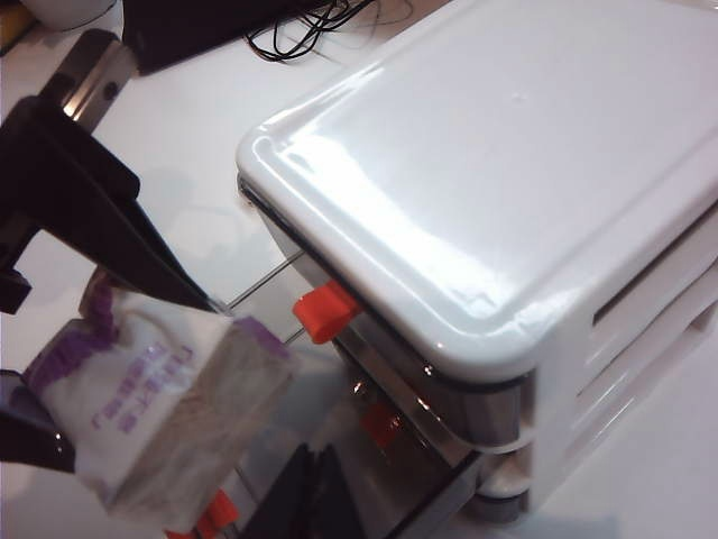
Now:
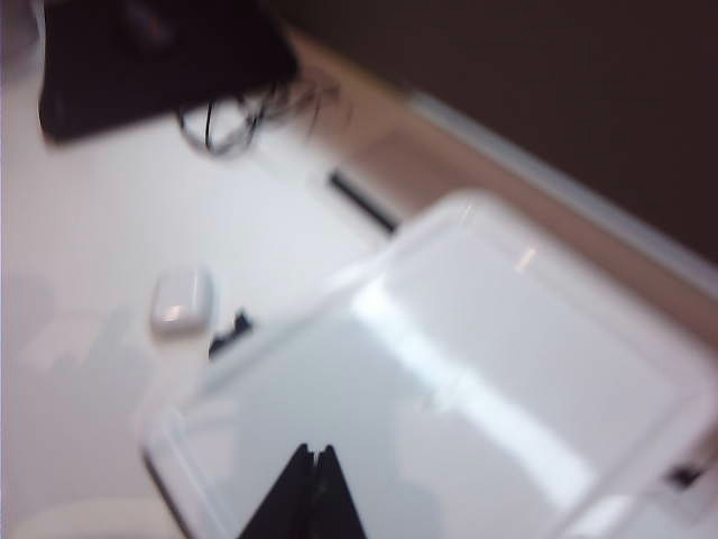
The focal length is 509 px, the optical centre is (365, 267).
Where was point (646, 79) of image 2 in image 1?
out of view
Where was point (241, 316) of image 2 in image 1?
hidden
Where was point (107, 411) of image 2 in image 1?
[207, 271]
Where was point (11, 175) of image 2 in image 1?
hidden
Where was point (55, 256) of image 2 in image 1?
[150, 160]
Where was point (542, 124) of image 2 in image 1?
out of view
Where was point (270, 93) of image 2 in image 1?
[333, 3]
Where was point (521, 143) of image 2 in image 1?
out of view
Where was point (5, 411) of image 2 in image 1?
hidden
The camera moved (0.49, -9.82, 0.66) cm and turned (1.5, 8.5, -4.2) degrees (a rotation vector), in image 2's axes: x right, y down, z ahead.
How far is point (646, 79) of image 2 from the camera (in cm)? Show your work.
Same point in image 1: out of view, so can't triangulate
Estimated depth ≈ 32.5 cm
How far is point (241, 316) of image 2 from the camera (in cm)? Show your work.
Same point in image 1: hidden, so can't triangulate
Estimated depth ≈ 37.7 cm
